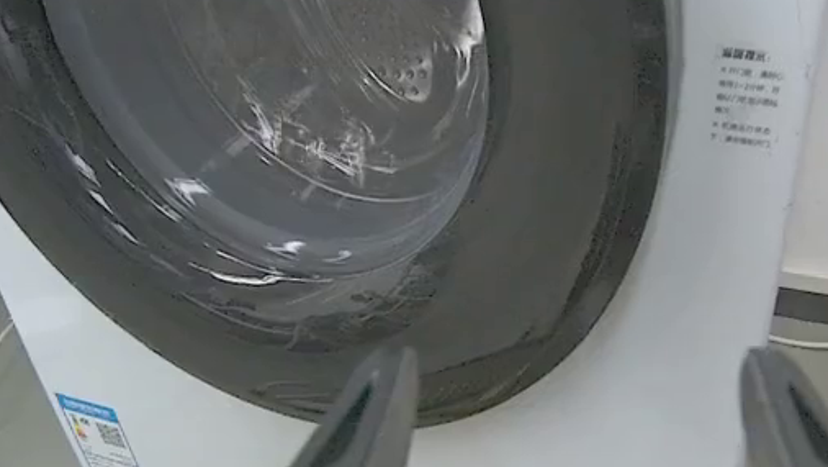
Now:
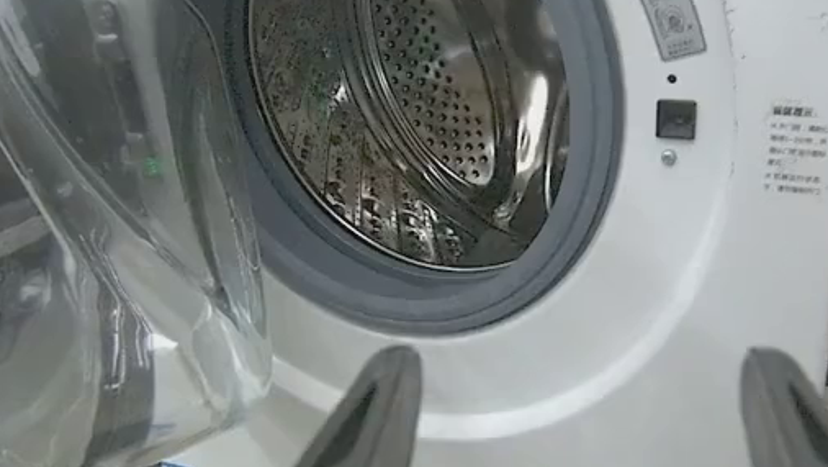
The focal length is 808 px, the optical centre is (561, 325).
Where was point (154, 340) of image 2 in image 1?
moved
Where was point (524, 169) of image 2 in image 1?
[461, 85]
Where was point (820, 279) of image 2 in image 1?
[768, 237]
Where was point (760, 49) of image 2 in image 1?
out of view
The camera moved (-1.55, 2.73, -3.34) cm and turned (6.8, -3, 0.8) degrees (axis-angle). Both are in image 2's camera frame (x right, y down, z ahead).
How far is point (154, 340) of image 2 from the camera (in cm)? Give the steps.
Same point in image 1: it moved, so can't triangulate
Depth ≈ 33.3 cm
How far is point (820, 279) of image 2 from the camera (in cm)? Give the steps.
Same point in image 1: (768, 237)
Lens distortion: small
Corrected for the turn = (768, 237) rotated by (-6.8, 3, -0.8) degrees = (812, 329)
Shift in y = 329 - 279 = 50 px
Pixels from centre = 329 - 325 = 4 px
Depth = (focal length × move down - pixels from centre × move ahead) / shift = (808 × 2.73 - 4 × (-3.34)) / 50 = (2205.84 - (-13.36)) / 50 = 2219.2 / 50 = 44.4 cm
